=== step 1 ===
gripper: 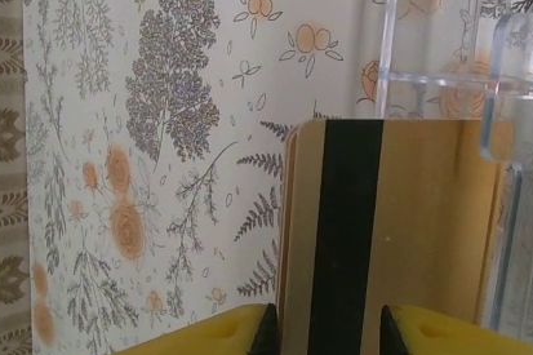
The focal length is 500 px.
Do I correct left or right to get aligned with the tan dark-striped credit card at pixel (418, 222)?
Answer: right
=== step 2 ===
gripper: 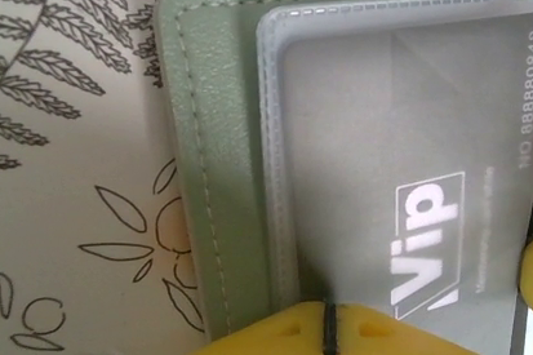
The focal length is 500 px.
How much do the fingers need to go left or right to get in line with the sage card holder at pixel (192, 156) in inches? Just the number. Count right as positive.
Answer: -0.8
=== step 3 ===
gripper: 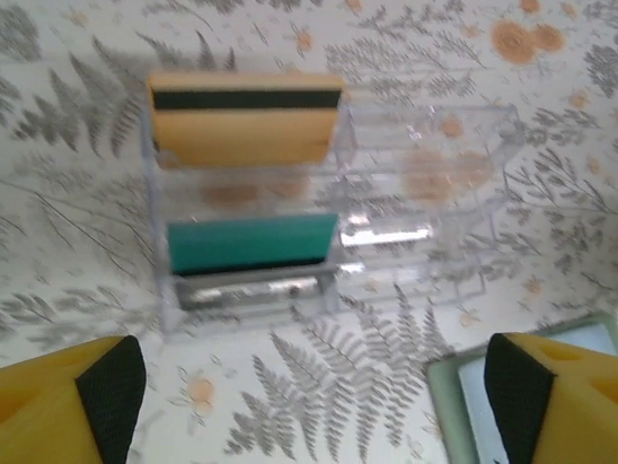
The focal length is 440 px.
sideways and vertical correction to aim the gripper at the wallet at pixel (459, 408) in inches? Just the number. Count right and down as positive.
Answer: (3.8, 6.8)
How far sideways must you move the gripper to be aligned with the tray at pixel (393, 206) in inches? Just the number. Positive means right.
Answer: 2.4
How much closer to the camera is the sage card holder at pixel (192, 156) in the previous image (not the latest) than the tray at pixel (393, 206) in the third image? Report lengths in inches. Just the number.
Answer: 9.5
